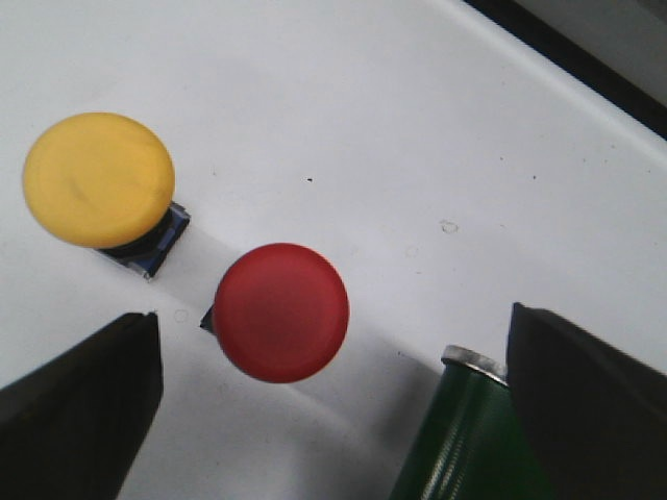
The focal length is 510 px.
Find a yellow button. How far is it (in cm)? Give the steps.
Location: (98, 172)
Opposite edges: (99, 113), (99, 247)
Span in pixels = 247 − 113 = 134 px
True span ≈ 3.8 cm
Distance from the camera = focal length × true span / span in pixels = 510 × 3.8 / 134 = 14.5 cm
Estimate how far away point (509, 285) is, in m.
0.248
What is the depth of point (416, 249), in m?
0.240
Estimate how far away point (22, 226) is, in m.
0.200
